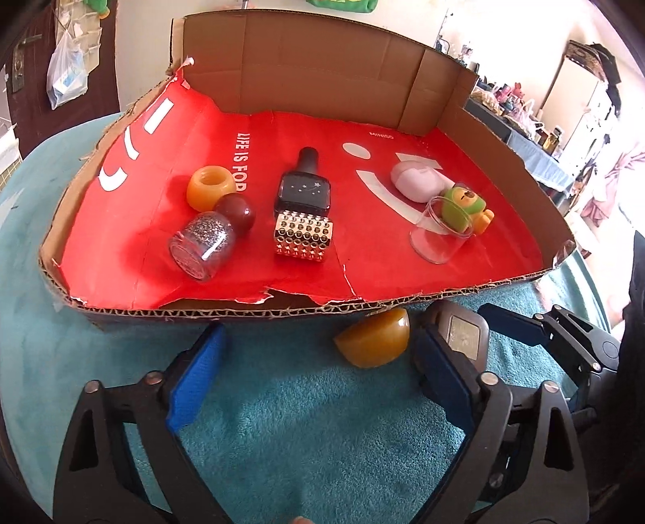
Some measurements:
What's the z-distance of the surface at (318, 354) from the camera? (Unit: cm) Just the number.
11.8
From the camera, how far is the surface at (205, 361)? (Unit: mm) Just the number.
86
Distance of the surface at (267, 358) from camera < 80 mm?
nope
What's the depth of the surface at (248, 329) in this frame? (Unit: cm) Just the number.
11.8
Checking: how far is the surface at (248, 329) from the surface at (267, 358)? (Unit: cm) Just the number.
1.8
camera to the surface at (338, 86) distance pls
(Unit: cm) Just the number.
24.9
